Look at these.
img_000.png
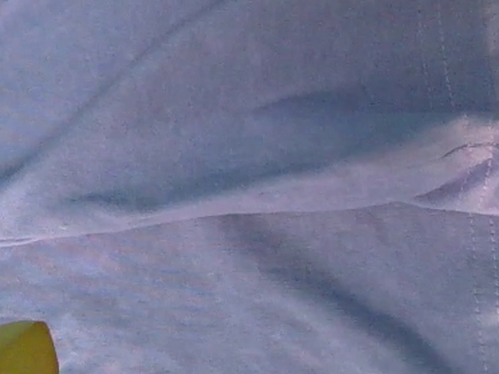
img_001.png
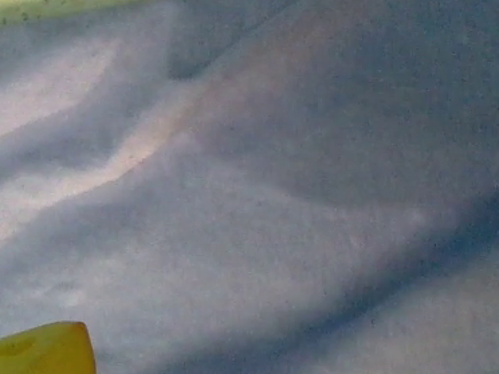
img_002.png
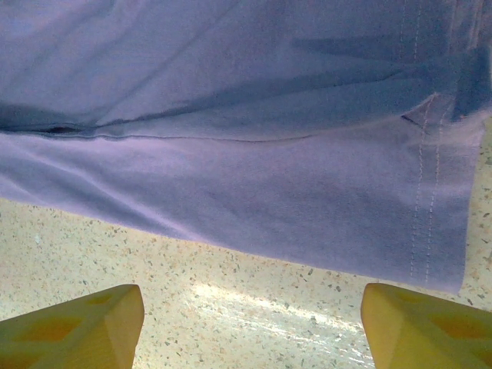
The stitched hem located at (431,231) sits 10.8 centimetres from the gripper's fingertips.
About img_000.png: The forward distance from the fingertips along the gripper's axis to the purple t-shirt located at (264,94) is 11.3 centimetres.
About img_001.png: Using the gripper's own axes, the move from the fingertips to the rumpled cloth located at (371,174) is 1.8 centimetres to the right, 1.0 centimetres up and 4.5 centimetres forward.
